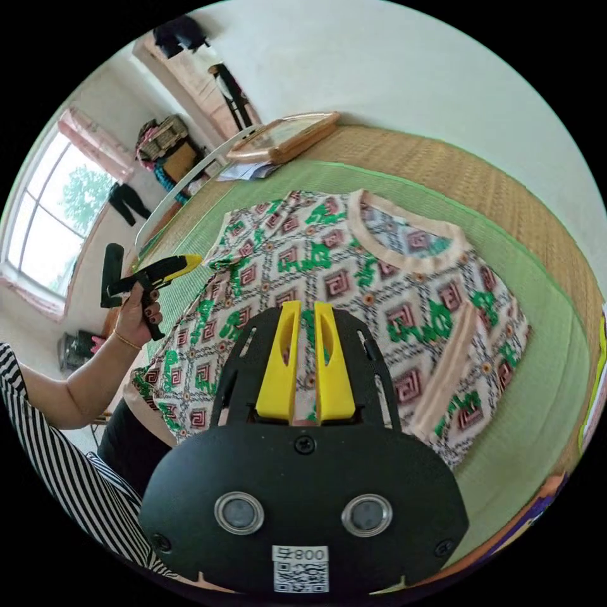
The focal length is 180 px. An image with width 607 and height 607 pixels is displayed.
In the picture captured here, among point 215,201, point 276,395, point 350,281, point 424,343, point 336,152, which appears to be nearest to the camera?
point 276,395

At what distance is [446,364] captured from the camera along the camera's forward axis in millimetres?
196

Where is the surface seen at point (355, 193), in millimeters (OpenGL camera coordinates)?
(106, 246, -329)

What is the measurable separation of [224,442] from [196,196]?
990 mm

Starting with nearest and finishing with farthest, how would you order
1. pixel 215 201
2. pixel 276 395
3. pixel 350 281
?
1. pixel 276 395
2. pixel 350 281
3. pixel 215 201

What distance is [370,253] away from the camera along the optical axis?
0.290 m

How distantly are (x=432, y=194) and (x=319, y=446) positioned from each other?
0.455 metres

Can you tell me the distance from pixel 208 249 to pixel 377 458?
574 millimetres

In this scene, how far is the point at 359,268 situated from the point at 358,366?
244 mm

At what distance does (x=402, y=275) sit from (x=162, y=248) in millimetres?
906

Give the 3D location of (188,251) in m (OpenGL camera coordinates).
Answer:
(-0.399, 0.191, -0.508)

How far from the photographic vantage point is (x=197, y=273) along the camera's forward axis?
0.448 metres

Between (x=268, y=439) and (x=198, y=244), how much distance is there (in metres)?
0.622

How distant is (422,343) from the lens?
221 millimetres

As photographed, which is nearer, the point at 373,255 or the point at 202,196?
the point at 373,255

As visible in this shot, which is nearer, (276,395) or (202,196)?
(276,395)

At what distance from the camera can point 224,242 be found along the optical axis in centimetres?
44.8

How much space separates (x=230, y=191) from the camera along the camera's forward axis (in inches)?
21.75

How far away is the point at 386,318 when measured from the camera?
252mm

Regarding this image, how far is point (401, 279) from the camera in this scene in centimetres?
26.0

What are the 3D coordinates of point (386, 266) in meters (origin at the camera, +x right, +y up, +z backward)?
(0.134, 0.070, -0.275)

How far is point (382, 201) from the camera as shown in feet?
1.019
